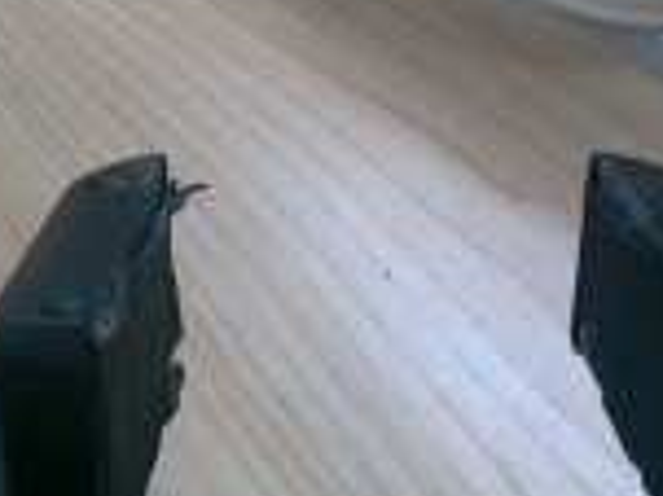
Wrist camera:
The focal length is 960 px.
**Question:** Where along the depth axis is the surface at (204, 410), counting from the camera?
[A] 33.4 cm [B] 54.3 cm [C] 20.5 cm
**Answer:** C

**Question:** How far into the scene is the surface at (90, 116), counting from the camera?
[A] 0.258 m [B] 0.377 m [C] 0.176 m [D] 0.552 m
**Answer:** A

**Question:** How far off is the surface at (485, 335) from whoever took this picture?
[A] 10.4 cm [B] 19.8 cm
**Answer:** B

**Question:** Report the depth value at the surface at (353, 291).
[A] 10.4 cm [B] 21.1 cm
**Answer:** B

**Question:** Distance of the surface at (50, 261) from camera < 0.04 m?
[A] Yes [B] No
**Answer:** B

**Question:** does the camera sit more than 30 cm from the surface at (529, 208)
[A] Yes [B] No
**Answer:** B

